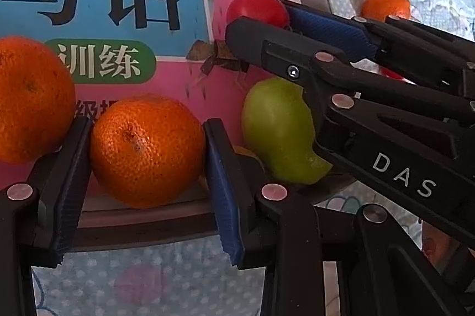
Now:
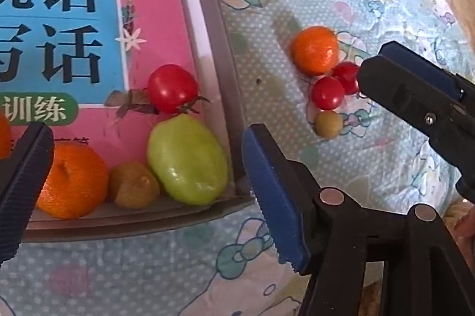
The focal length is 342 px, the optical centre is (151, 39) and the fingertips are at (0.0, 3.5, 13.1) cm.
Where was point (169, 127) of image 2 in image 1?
[274, 86]
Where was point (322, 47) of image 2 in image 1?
[395, 11]
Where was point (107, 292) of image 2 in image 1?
[185, 295]
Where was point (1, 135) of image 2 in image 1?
[63, 98]
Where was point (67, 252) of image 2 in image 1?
[139, 251]
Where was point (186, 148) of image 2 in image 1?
[294, 114]
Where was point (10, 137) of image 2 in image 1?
[73, 100]
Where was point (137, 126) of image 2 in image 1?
[225, 85]
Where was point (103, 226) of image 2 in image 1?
[185, 218]
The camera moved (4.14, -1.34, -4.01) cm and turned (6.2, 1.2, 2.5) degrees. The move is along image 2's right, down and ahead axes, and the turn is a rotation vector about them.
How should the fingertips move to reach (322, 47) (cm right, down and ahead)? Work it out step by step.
Same point in image 1: (395, 11)
Lens distortion: too large to triangulate
Estimated depth ≈ 25.6 cm
Right of the camera ≈ 14.1 cm
Down from the camera ≈ 0.6 cm
Offset = (right, down, depth) - fingertips = (14.1, 0.6, 25.6) - (0.0, 3.5, 13.1) = (14.1, -2.9, 12.5) cm
Between the fingers? no
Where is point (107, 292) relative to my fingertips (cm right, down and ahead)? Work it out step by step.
Same point in image 1: (185, 295)
Lens distortion: too large to triangulate
Estimated depth ≈ 14.6 cm
Right of the camera ≈ -2.3 cm
Down from the camera ≈ 13.6 cm
Offset = (right, down, depth) - fingertips = (-2.3, 13.6, 14.6) - (0.0, 3.5, 13.1) = (-2.3, 10.1, 1.5) cm
Between the fingers? no
